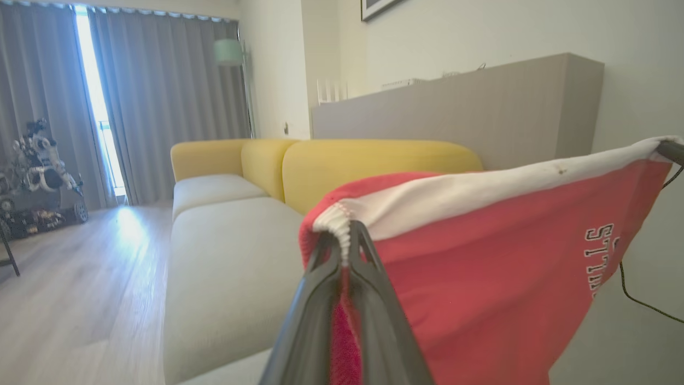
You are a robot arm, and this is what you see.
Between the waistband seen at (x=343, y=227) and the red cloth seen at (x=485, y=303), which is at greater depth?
red cloth
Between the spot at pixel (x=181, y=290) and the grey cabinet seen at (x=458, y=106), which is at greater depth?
grey cabinet seen at (x=458, y=106)
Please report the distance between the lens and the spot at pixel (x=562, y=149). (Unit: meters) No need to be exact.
0.70
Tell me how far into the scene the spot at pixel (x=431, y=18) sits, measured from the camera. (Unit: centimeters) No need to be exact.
128
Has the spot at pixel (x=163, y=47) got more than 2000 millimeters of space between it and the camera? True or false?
True.
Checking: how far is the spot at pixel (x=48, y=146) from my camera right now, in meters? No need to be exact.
2.36
